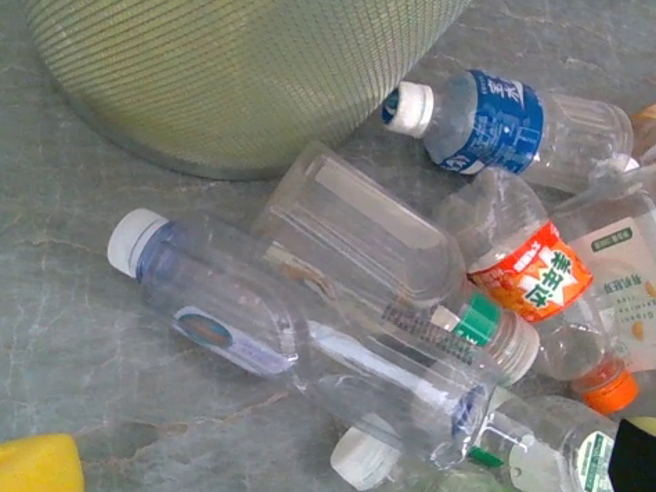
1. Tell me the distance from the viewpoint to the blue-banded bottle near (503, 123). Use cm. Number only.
31.6
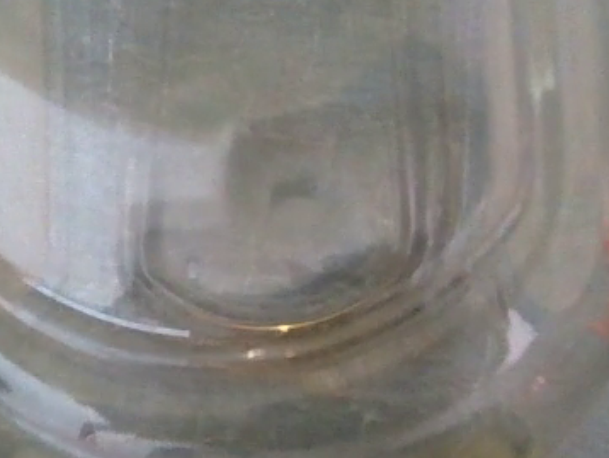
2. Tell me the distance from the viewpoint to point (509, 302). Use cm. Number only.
9.2
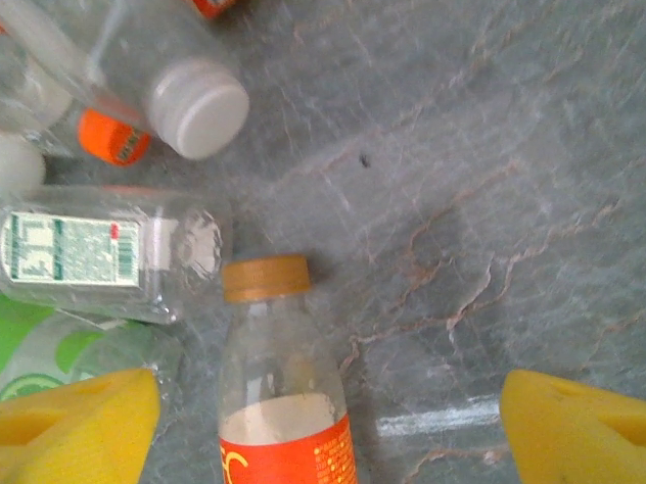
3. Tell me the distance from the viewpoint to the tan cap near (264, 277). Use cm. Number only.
16.7
